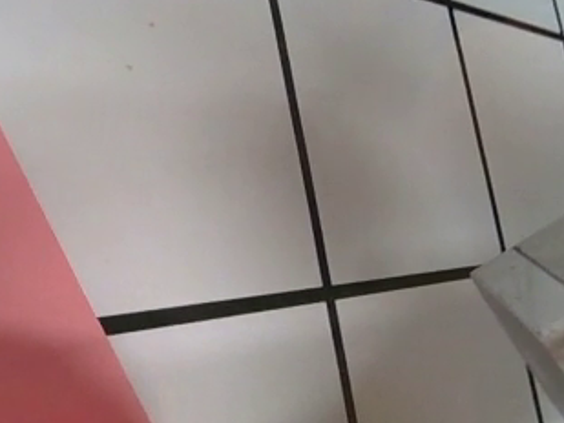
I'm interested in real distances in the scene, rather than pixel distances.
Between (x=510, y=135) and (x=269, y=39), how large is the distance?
13.2cm

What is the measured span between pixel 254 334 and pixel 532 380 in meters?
0.135

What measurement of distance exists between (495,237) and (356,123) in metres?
0.079

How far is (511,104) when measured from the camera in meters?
0.304

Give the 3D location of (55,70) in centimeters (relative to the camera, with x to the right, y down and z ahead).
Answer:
(-4.8, -3.0, 14.9)

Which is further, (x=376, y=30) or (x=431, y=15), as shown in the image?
(x=431, y=15)

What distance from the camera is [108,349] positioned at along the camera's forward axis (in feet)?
0.470

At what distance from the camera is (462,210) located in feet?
0.845

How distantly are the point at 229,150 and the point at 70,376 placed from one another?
0.072 m

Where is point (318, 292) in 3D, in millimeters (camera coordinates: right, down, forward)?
(9, 22, 194)

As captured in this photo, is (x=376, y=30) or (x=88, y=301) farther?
(x=376, y=30)

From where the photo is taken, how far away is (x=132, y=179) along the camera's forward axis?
0.157 metres

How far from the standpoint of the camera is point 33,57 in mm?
145

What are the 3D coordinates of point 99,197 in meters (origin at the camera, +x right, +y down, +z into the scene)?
(-0.039, -0.003, 0.150)

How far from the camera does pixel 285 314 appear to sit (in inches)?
7.21

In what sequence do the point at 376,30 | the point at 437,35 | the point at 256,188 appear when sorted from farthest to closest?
the point at 437,35, the point at 376,30, the point at 256,188

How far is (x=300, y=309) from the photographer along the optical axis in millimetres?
188

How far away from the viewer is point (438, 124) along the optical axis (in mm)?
259

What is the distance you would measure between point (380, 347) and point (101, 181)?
0.098 meters

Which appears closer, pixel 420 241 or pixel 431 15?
pixel 420 241

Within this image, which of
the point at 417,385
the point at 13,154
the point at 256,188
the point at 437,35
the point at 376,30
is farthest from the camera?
the point at 437,35

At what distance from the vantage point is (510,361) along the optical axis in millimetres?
258
